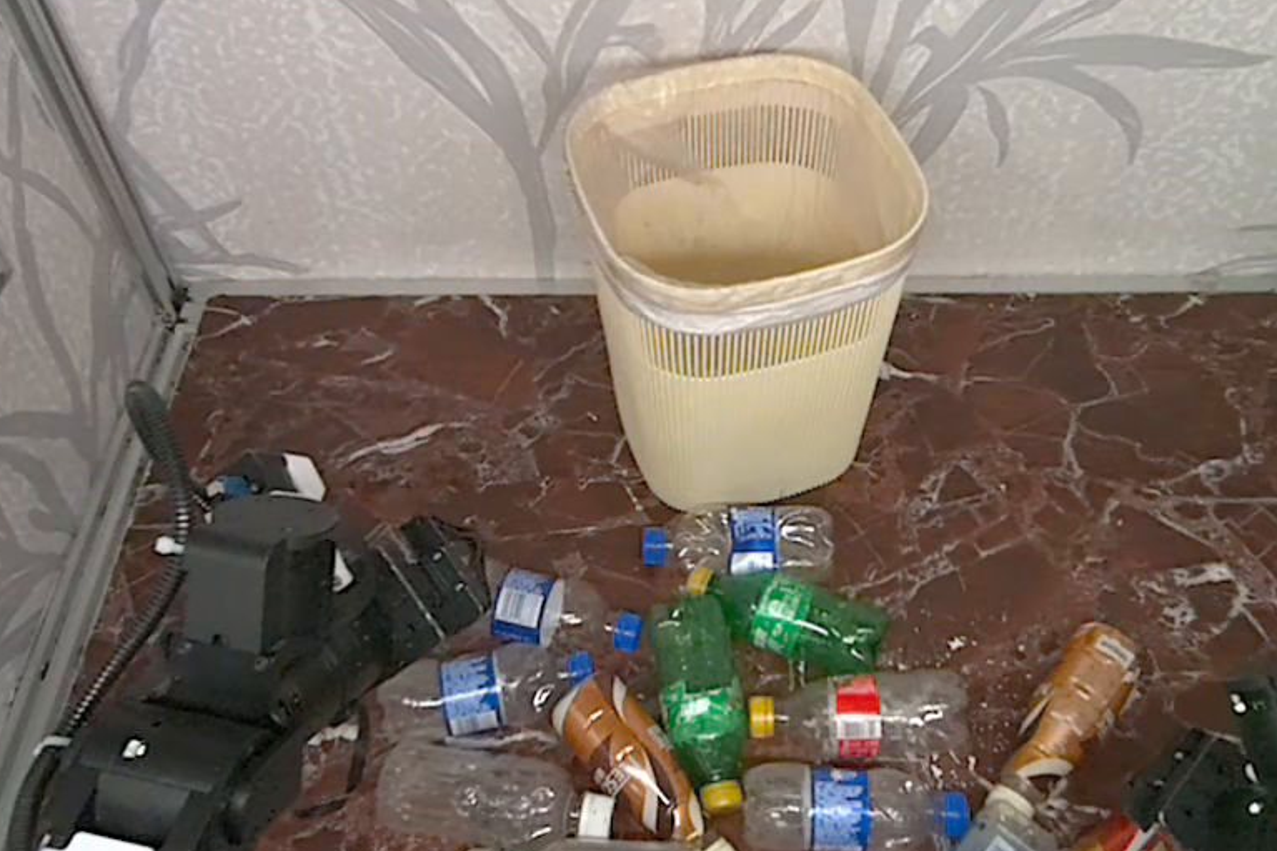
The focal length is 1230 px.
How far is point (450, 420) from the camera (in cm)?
114.0
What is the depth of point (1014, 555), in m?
1.046
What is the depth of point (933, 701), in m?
0.956
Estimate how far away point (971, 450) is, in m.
1.116
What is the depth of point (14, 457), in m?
1.024
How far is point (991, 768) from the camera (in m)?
0.919
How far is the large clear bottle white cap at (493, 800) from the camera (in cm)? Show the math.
Actual size ≈ 16.6 cm
Endpoints: (373, 800), (613, 800)
Size in the image = 613 − 373 = 240 px
Depth = focal length × actual size / size in the image = 1230 × 16.6 / 240 = 85.1 cm
